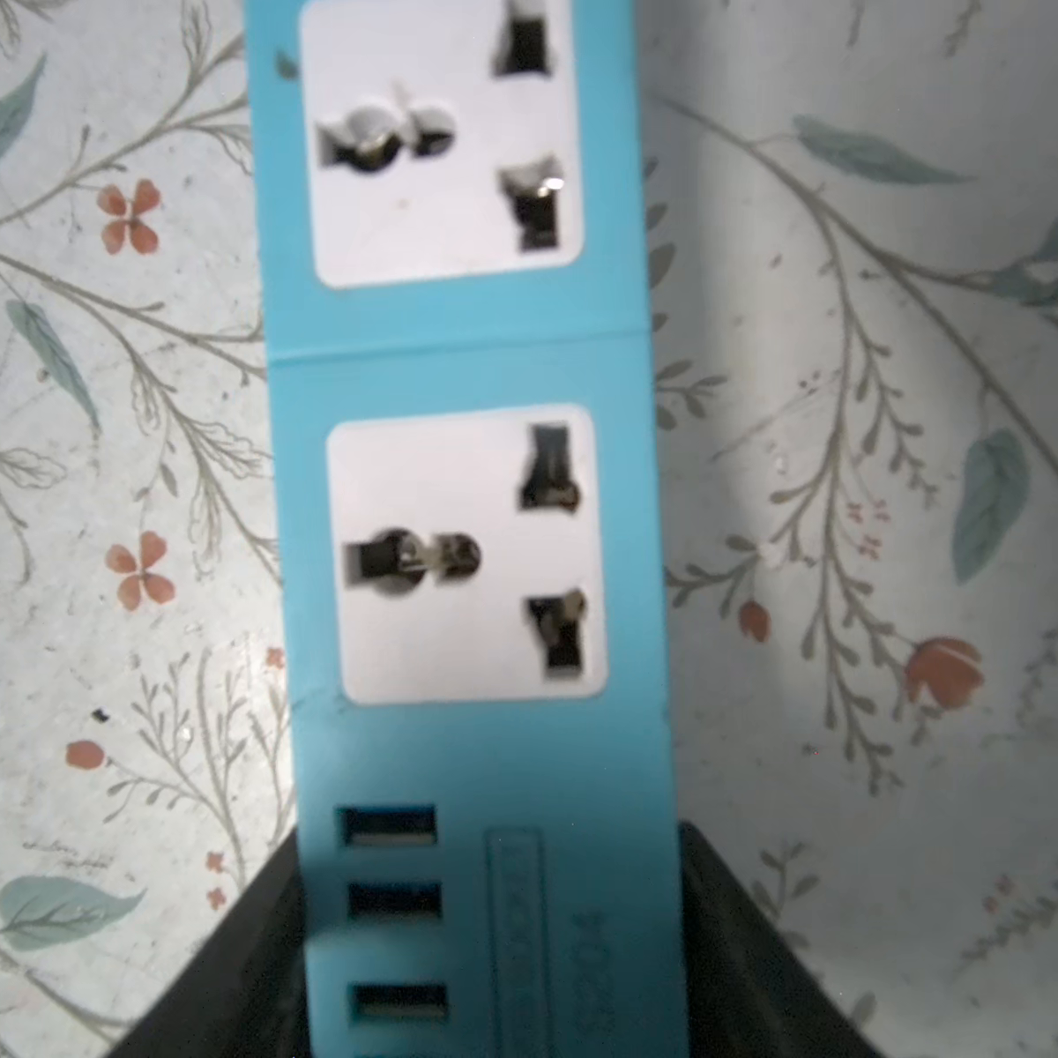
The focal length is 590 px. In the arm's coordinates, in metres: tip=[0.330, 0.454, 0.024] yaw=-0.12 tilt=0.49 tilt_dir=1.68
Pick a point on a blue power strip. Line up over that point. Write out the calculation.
Blue power strip: pixel (491, 879)
Where the gripper would land: (492, 854)
Gap right in the image ≈ 0.002 m
Gap up in the image ≈ 0.007 m, after correcting for the viewing angle (in raw pixels, the point is below the landing spot)
Image right, in the arm's axes = (cos(yaw), sin(yaw)) = (cos(-0.12), sin(-0.12)) = (0.993, -0.120)
Image up, in the arm's axes = (-sin(yaw), cos(yaw)) = (0.120, 0.993)
Move = gap right × image right + gap up × image up = 0.002 × (0.993, -0.120) + 0.007 × (0.120, 0.993) = (0.003, 0.007) m
New position = tip + move = (0.330, 0.454) + (0.003, 0.007) = (0.333, 0.461) m
Length of the move = √(0.003² + 0.007²) = 0.008 m
Lined up before moving (within 0.02 m)? 0.008 < 0.02, so yes
